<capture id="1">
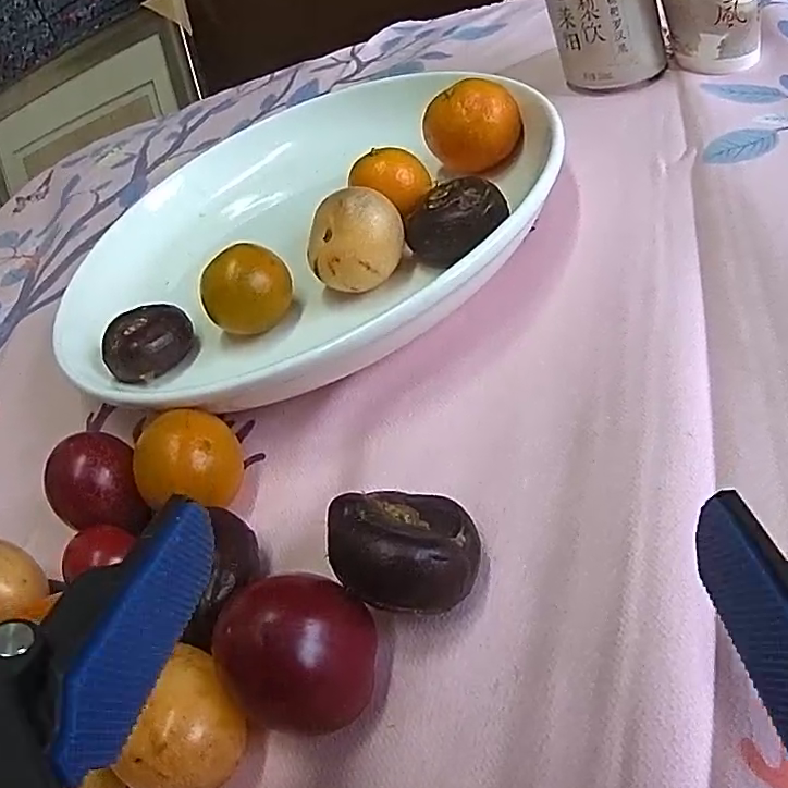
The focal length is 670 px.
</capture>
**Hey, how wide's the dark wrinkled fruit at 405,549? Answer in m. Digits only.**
0.038

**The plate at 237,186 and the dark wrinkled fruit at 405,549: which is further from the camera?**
plate

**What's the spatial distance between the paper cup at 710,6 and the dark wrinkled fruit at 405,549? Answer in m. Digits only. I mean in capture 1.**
0.315

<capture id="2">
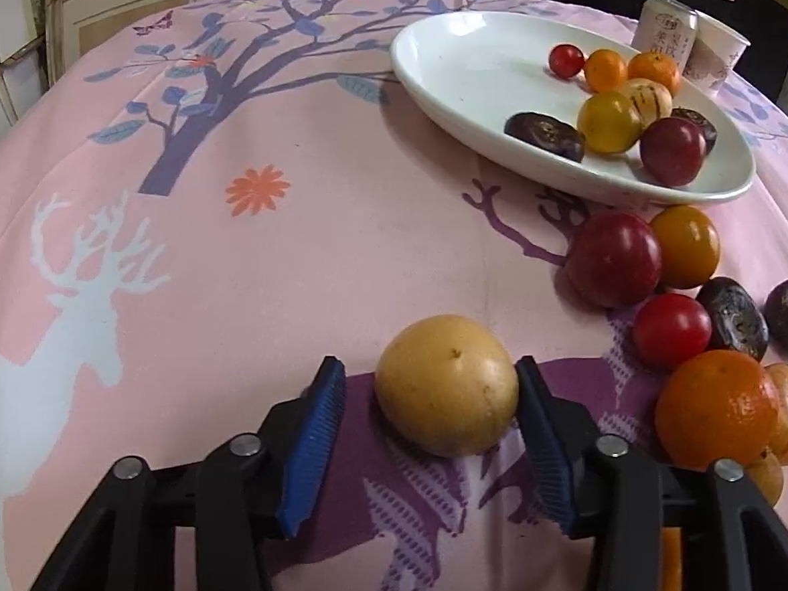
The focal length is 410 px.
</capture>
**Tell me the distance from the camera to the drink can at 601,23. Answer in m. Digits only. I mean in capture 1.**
0.340

